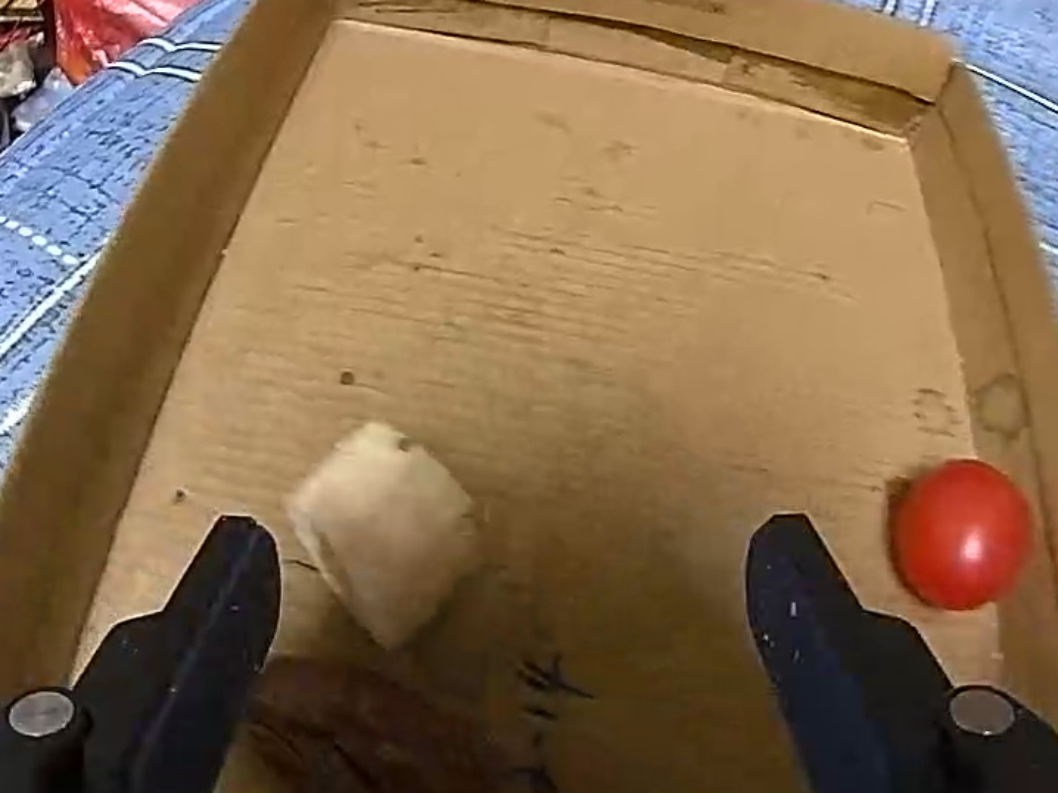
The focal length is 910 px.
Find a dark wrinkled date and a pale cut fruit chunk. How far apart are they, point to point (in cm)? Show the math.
Dark wrinkled date: pixel (373, 753), depth ≈ 12.5 cm
Pale cut fruit chunk: pixel (388, 547), depth ≈ 14.2 cm
Difference in the image plane ≈ 2.9 cm
Depth difference = 14.2 − 12.5 = 1.7 cm
Straight-line distance = √(difference in the image plane² + depth difference²) = √(2.9² + 1.7²) = 3.4 cm
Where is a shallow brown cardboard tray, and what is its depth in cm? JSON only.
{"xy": [977, 156], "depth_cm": 23.8}
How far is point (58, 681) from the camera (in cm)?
14.1
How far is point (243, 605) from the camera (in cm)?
9.9
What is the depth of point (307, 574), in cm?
16.5
